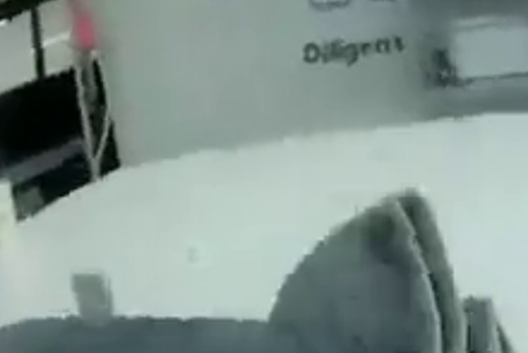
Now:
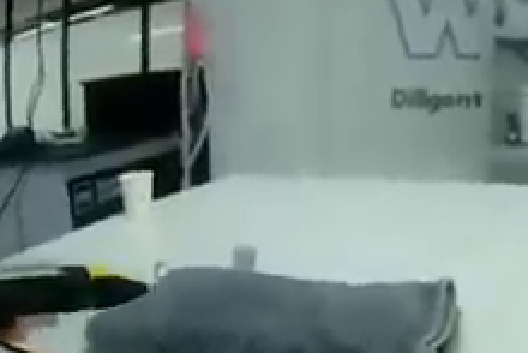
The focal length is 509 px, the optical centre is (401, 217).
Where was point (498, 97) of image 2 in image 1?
[421, 35]
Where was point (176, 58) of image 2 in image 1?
[70, 56]
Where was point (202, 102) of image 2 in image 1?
[100, 96]
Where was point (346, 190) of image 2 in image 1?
[263, 158]
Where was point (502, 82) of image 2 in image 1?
[425, 19]
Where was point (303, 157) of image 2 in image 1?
[219, 136]
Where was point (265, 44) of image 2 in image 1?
[160, 21]
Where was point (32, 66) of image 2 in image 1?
out of view
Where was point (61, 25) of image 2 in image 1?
out of view
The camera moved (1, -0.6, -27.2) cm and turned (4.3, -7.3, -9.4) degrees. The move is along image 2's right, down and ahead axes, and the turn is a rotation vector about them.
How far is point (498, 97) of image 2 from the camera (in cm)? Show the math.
Match in image 1: (421, 35)
Lens distortion: too large to triangulate
Depth ~ 255.8 cm
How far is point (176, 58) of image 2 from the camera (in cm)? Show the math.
Match in image 1: (70, 56)
Lens distortion: too large to triangulate
Depth ~ 351.8 cm
